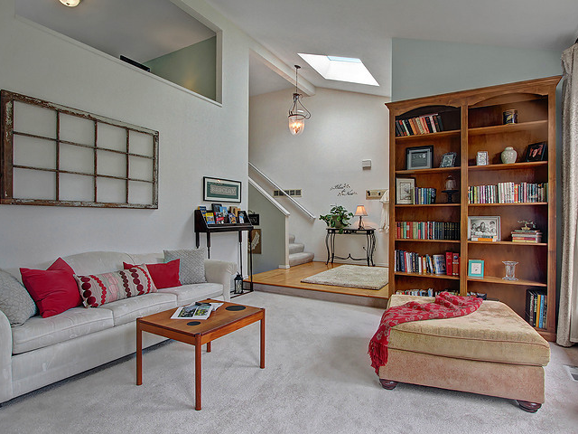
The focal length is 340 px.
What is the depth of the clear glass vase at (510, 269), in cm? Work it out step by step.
Endpoints: (510, 261), (510, 280)
Physical size ≈ 20.4 cm
Apparent size = 280 − 261 = 19 px
Depth = focal length × physical size ÷ apparent size = 340 × 20.4 ÷ 19 = 365.1 cm
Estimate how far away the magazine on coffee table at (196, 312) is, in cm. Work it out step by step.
Endpoints: (170, 318), (222, 303)
Physical size ≈ 39.7 cm
Apparent size = √((222 − 170)² + (318 − 303)²) = 54 px
Depth = focal length × physical size ÷ apparent size = 340 × 39.7 ÷ 54 = 250.0 cm
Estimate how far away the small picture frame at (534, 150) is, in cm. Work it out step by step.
Endpoints: (526, 152), (546, 152)
Physical size ≈ 20.5 cm
Apparent size = 546 − 526 = 20 px
Depth = focal length × physical size ÷ apparent size = 340 × 20.5 ÷ 20 = 348.5 cm
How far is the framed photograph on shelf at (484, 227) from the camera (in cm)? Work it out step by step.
Endpoints: (467, 228), (500, 228)
Physical size ≈ 35.6 cm
Apparent size = 500 − 467 = 33 px
Depth = focal length × physical size ÷ apparent size = 340 × 35.6 ÷ 33 = 366.8 cm
